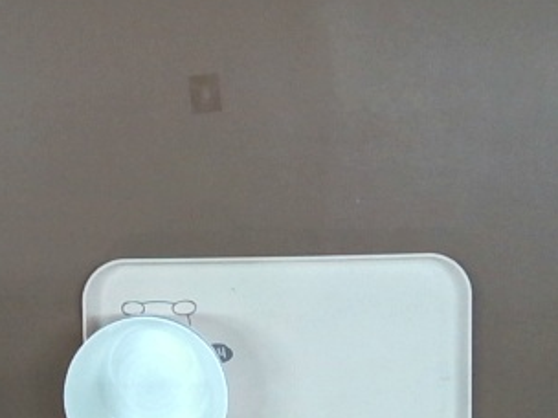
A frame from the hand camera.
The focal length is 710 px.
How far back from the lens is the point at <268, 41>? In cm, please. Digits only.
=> 56.1
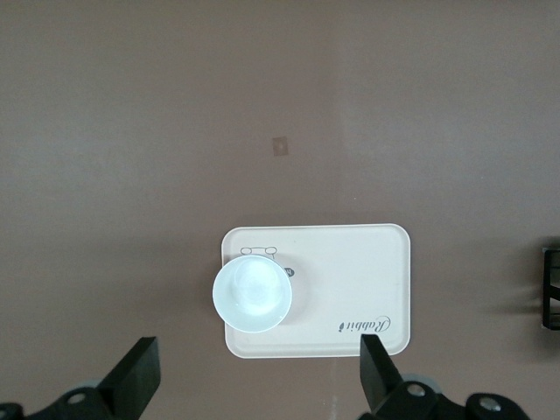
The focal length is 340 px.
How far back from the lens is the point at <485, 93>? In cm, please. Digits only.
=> 53.6
